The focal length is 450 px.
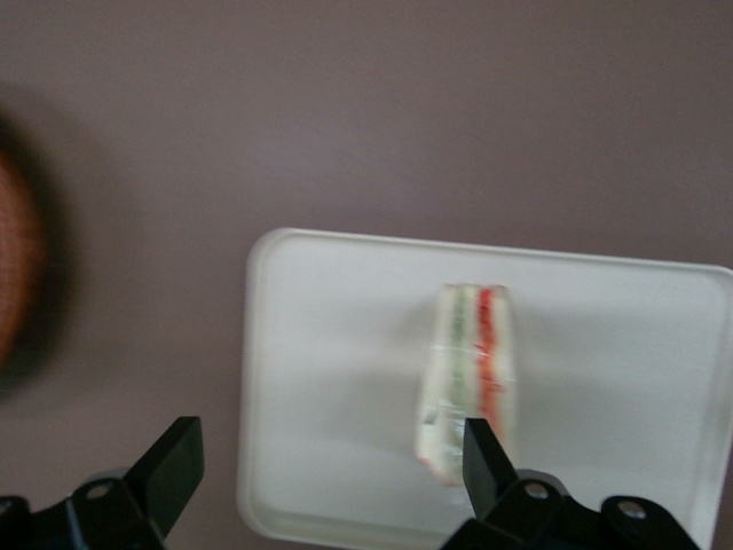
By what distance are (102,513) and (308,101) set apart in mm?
312

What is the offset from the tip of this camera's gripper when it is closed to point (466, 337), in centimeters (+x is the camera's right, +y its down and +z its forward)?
(8.5, -1.0, 16.9)

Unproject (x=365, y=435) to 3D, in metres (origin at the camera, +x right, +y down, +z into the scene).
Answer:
(-0.003, 0.129, 0.369)

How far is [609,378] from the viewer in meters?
0.342

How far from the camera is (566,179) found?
1.082 ft

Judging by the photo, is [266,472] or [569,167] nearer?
[569,167]

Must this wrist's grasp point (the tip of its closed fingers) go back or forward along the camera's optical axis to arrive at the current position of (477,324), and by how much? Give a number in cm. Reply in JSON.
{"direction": "forward", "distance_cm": 16.9}

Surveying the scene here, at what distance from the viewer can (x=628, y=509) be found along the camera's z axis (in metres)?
0.094

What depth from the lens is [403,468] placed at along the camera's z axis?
36.9cm

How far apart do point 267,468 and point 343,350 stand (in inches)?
4.94

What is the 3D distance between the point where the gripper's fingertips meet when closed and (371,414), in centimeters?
21.1

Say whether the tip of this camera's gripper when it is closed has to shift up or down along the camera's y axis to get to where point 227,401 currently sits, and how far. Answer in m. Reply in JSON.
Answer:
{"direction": "down", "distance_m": 0.051}

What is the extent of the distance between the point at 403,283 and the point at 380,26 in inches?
7.65

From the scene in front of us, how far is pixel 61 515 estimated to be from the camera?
102mm

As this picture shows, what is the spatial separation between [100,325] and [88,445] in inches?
4.42

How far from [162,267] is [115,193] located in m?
0.072

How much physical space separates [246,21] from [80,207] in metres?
0.205

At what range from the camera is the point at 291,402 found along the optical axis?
1.219 feet

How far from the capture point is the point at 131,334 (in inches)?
14.99

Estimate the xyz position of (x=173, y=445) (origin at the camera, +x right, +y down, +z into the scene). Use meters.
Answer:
(-0.057, 0.047, 0.127)

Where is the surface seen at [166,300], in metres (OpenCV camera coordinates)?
(-0.172, 0.017, 0.374)

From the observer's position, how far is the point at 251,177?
1.165ft

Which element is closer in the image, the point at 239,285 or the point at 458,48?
the point at 458,48

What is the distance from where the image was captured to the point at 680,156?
1.049 ft

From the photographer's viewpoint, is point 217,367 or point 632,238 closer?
point 632,238
